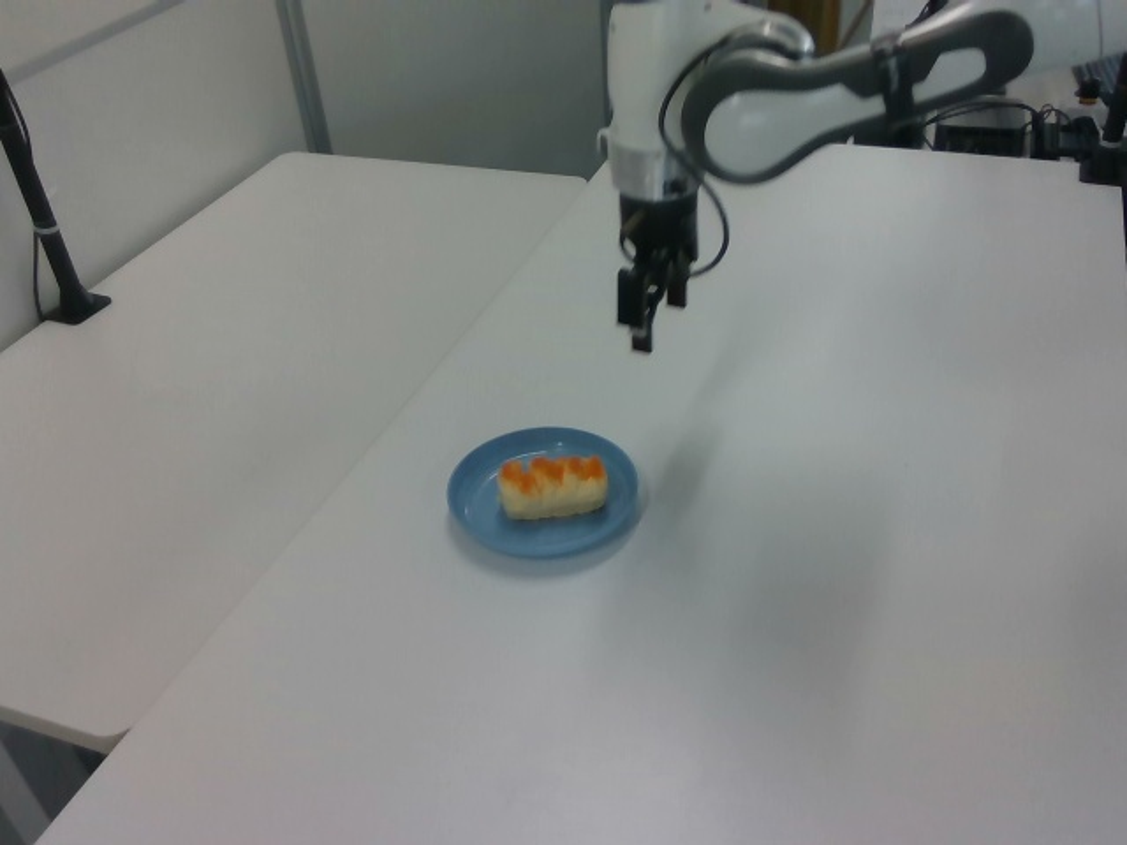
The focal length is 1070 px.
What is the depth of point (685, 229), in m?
1.01
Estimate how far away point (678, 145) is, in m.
0.95
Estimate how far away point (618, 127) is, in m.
0.95
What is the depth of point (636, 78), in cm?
90.7
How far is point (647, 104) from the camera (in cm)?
91.9
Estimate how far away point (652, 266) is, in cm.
102.4
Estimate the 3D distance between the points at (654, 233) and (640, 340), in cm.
11.3
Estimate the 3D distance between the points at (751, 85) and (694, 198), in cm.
19.3
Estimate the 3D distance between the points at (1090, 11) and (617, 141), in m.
0.38
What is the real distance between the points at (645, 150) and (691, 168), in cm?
4.8
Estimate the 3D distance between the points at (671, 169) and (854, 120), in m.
0.19
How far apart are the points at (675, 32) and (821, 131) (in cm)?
15.4
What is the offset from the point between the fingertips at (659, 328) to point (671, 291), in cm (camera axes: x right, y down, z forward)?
1.5, -4.1, 1.9
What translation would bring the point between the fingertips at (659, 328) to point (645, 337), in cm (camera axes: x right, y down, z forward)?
-1.8, 1.3, -4.9
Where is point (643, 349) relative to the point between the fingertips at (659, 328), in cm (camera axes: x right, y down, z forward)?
-2.0, 2.5, -4.5
